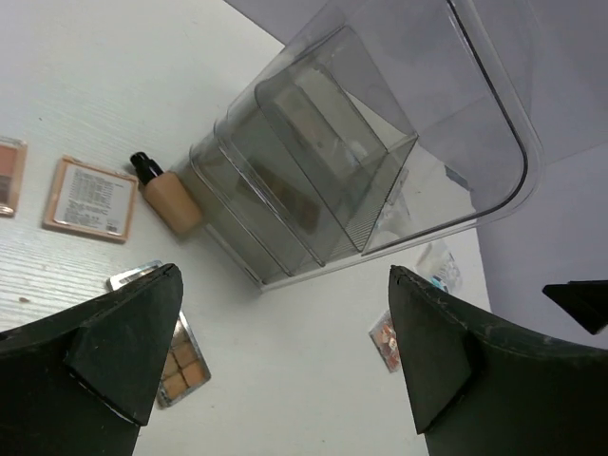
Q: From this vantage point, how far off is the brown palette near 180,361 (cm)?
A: 35.9
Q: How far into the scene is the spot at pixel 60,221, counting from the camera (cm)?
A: 33.2
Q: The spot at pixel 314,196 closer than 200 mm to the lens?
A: No.
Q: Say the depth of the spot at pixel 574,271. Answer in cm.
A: 79.5
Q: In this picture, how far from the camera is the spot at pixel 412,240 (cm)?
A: 30.1
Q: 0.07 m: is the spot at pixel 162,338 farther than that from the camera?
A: Yes.
